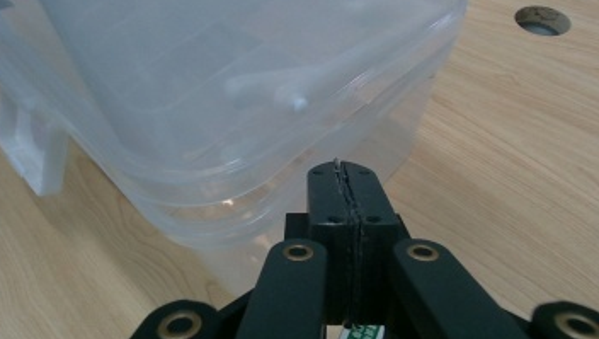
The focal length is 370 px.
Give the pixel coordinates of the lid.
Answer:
[228,67]

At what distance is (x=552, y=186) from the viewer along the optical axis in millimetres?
244

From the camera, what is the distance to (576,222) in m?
0.229

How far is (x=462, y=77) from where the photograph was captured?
1.024 feet

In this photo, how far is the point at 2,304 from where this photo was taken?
0.742 ft

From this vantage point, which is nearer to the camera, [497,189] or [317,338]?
[317,338]

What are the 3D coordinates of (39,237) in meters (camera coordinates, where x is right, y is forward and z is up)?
(-0.175, 0.251, -0.046)

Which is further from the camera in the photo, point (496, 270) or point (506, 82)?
point (506, 82)

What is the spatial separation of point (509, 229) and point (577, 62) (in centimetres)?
18.9

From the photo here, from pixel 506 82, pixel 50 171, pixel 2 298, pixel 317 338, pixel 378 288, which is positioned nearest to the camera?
pixel 317 338

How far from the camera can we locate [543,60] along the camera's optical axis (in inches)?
12.47

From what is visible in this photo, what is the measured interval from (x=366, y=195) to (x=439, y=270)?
30 mm

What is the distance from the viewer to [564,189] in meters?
0.243

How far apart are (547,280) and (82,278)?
0.279 m

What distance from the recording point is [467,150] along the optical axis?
26.7 centimetres

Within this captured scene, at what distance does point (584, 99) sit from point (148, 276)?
347 mm

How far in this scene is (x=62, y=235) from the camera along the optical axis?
25.0 centimetres

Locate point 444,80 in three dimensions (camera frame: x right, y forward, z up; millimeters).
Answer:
(124, 311, 75)
